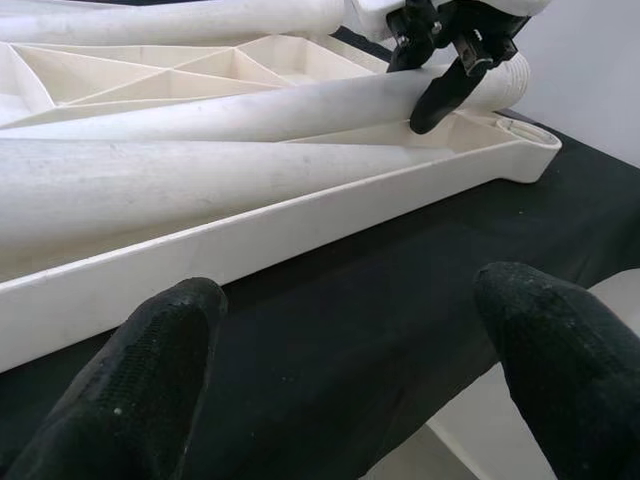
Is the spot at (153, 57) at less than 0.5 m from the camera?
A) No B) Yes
B
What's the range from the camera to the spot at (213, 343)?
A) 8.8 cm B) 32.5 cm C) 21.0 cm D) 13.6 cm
A
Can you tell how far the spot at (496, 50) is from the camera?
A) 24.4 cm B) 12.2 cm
A
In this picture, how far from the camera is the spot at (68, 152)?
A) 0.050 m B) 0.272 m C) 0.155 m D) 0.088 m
C
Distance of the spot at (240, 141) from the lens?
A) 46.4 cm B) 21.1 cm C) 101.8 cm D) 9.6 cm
B
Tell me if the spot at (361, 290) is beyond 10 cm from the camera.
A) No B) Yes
B
